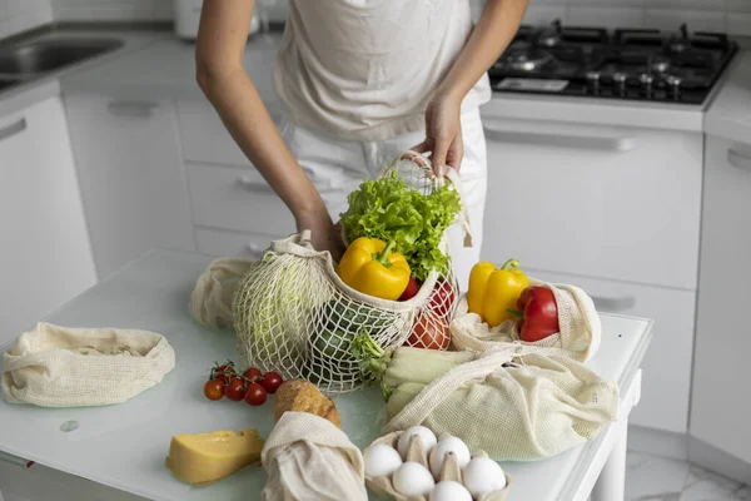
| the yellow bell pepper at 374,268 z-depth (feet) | 6.3 |
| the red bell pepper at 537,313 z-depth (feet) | 6.5 |
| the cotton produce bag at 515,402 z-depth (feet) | 5.9 |
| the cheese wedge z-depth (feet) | 5.9 |
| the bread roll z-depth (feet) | 6.0 |
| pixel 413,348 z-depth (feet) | 6.4 |
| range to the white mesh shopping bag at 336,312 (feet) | 6.3 |
